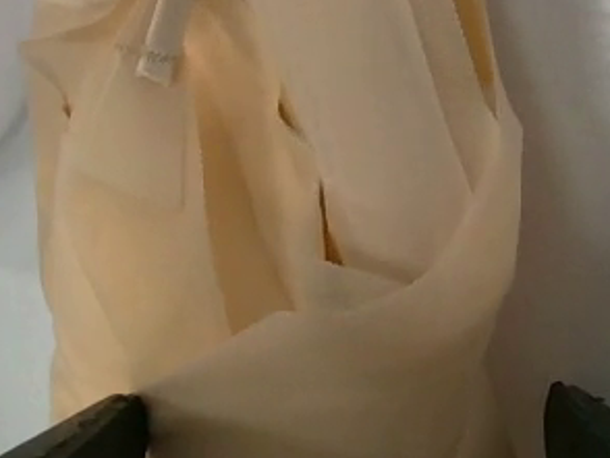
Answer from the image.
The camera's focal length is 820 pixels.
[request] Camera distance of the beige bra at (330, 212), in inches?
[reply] 4.6 in.
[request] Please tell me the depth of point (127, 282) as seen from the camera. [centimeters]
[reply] 13.6 cm.
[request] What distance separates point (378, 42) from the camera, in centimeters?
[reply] 11.4 cm.
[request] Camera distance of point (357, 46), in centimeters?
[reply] Depth: 11.5 cm.
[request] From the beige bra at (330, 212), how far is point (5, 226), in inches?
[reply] About 7.1 in.
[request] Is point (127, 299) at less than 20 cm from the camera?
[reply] yes
